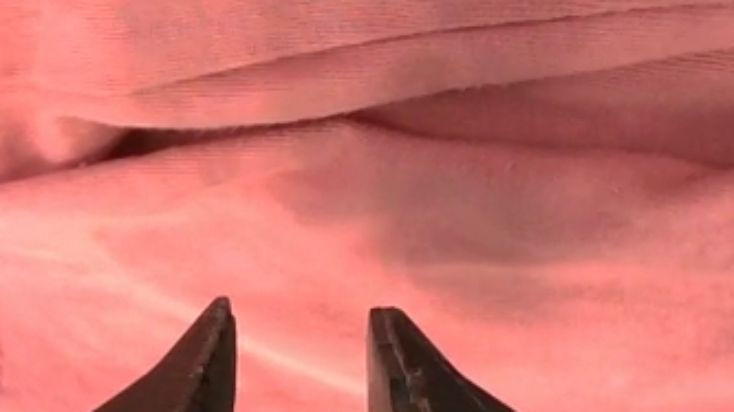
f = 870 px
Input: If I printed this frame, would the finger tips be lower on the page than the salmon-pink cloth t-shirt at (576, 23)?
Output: Yes.
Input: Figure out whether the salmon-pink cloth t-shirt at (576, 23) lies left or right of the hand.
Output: It's right for the salmon-pink cloth t-shirt at (576, 23).
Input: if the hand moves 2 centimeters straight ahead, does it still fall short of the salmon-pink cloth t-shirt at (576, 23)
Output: No.
